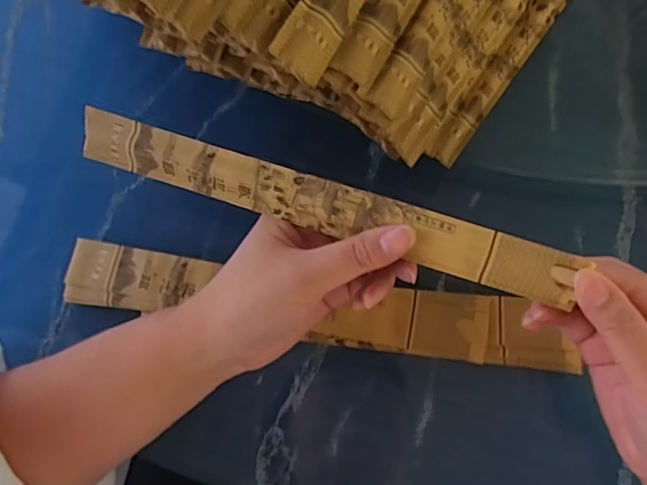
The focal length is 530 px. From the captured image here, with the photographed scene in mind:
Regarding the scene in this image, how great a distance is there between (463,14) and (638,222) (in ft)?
0.589

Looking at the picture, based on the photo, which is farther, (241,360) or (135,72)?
(135,72)

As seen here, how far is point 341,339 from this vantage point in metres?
0.327

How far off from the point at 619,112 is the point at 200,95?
284 millimetres

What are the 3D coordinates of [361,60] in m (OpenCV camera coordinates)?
(0.019, -0.090, 0.257)

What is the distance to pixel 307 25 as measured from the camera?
0.803 feet

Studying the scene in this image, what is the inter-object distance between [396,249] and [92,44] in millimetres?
280

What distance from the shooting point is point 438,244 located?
0.802ft

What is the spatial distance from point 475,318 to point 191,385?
16.6cm

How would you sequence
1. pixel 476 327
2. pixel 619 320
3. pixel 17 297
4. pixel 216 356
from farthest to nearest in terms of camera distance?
1. pixel 17 297
2. pixel 476 327
3. pixel 216 356
4. pixel 619 320

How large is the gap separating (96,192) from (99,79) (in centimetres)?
8.4

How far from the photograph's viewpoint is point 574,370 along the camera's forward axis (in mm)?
316

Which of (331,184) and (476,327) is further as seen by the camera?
(476,327)

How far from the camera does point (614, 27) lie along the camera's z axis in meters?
0.358

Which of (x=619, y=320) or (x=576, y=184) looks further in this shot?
(x=576, y=184)

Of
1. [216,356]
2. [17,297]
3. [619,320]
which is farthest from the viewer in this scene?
[17,297]

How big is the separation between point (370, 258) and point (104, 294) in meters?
0.186

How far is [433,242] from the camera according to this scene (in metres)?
0.245

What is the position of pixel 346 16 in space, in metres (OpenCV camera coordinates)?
(0.012, -0.112, 0.256)

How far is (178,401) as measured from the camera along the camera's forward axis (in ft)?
0.945

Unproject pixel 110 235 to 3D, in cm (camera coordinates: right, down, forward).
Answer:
(-13.9, -0.5, 35.7)

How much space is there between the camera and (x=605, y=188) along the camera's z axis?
34.4 centimetres

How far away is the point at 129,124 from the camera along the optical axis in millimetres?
281
